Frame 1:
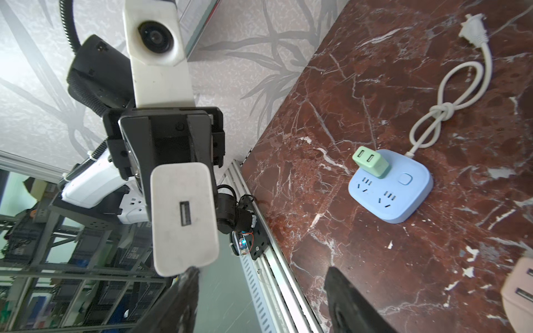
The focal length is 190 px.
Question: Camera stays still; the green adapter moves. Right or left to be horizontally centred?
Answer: left

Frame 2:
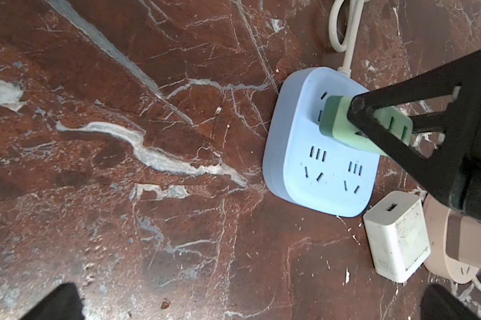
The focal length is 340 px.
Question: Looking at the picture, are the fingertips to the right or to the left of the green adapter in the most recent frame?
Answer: left

